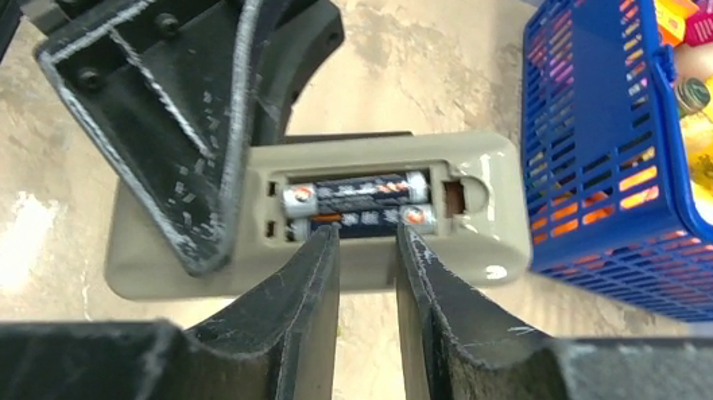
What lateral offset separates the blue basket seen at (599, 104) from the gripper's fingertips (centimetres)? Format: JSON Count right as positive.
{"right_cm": 20.0}
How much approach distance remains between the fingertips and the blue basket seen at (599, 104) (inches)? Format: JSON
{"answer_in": 10.2}
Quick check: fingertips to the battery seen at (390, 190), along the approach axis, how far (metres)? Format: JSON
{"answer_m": 0.014}
